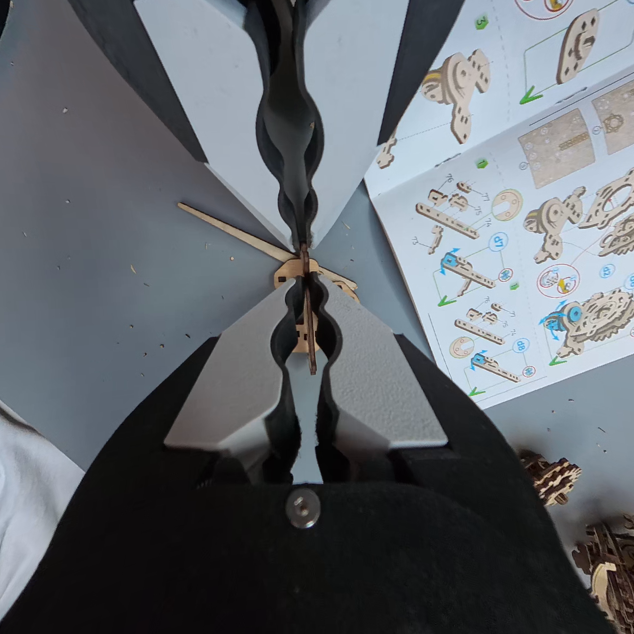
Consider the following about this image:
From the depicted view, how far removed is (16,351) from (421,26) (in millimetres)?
258

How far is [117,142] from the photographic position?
0.14m

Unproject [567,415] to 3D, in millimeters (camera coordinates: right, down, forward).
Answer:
(167, 65, 203)

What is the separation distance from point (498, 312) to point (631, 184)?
0.276ft

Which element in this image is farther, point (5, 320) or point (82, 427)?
point (82, 427)

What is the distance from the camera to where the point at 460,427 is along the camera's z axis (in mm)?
69

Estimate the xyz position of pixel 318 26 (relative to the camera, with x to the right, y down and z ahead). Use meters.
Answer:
(0.000, -0.071, 0.068)

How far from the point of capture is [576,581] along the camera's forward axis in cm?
4.8

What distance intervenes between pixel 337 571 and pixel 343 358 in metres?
0.05

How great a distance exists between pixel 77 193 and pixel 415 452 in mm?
192

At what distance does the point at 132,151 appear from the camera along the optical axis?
0.457ft

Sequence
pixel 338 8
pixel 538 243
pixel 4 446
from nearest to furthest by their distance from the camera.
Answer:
pixel 338 8 < pixel 538 243 < pixel 4 446

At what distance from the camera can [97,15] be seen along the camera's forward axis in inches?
2.43

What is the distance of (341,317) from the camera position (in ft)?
0.34

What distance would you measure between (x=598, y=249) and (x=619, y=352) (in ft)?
0.23

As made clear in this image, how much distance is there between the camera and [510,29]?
0.385 ft

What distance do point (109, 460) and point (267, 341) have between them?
0.05m

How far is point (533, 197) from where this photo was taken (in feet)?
0.48

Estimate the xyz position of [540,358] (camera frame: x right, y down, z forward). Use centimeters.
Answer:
(13.7, 2.5, 18.5)

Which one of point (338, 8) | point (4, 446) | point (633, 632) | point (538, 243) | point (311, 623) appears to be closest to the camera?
point (311, 623)

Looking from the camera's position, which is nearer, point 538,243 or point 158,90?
point 158,90

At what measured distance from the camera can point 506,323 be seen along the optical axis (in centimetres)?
17.6

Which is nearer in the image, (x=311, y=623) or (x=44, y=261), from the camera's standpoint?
(x=311, y=623)
